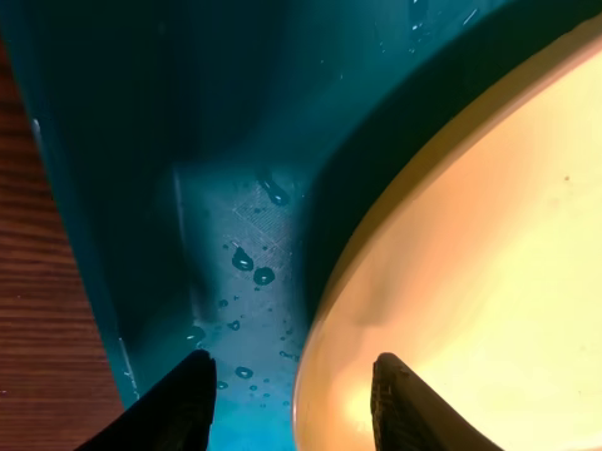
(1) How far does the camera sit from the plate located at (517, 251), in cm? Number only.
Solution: 10
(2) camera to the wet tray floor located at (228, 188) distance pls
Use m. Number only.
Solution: 0.08
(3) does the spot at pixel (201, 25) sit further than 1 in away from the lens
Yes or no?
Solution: Yes.
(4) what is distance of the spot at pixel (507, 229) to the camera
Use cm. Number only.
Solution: 9
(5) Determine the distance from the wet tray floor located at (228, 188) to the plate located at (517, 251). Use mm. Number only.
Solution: 70
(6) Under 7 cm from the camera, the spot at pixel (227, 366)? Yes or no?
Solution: No.
